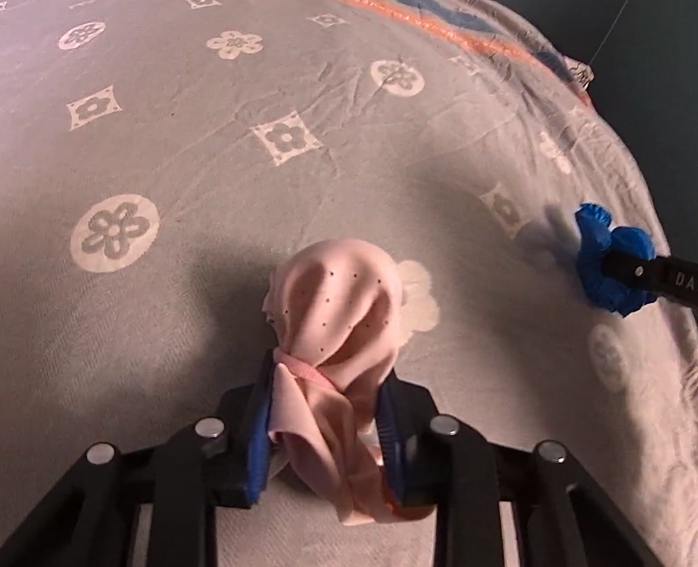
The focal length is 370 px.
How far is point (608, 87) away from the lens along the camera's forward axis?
92.7 centimetres

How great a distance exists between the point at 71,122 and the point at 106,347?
0.513ft

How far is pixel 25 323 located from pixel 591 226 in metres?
0.324

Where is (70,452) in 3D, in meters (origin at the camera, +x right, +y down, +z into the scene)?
(-0.097, 0.062, 0.090)

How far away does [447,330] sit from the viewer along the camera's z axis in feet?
0.547

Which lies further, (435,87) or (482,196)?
(435,87)

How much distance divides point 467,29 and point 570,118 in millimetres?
210

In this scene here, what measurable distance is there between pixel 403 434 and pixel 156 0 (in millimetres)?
431

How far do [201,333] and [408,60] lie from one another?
28.7cm

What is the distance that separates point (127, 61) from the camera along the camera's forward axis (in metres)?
0.199

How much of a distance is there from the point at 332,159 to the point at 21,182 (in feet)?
0.604

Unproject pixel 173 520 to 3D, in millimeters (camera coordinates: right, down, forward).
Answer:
(-30, 43, 49)

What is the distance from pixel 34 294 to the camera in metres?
0.113

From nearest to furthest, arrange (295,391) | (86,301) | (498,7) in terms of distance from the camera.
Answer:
1. (295,391)
2. (86,301)
3. (498,7)

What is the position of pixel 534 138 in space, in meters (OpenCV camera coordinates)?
(0.171, -0.129, 0.282)

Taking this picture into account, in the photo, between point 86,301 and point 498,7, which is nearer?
point 86,301

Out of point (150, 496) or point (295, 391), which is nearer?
point (150, 496)

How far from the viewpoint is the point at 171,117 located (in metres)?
0.185

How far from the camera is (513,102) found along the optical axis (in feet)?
1.011

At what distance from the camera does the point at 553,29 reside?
99.2cm

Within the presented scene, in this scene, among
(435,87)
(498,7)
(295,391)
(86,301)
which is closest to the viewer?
(295,391)

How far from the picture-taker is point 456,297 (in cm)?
17.9

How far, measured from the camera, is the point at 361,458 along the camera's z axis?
0.096 meters
